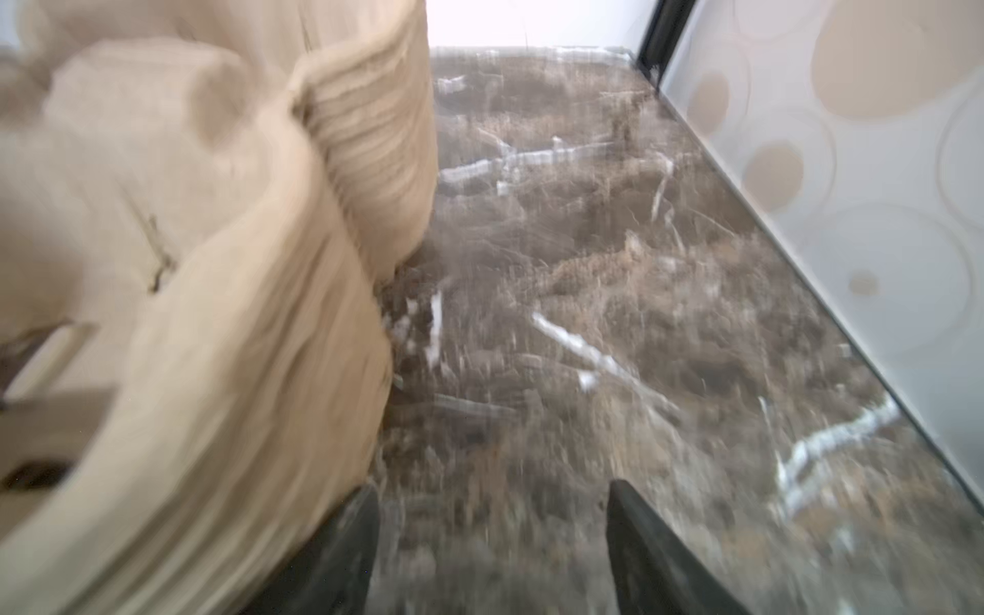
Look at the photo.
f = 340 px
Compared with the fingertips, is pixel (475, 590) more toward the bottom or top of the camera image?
bottom

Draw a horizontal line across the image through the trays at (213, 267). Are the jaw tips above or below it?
below

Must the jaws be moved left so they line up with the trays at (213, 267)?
yep

